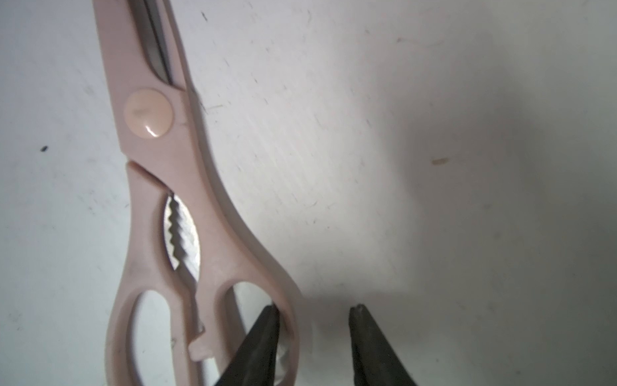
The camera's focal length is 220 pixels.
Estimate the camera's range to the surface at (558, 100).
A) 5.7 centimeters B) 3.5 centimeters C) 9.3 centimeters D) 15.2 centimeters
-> C) 9.3 centimeters
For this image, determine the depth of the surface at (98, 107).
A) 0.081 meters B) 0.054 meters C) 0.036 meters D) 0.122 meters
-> A) 0.081 meters
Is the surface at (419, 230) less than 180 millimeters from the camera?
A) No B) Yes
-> B) Yes
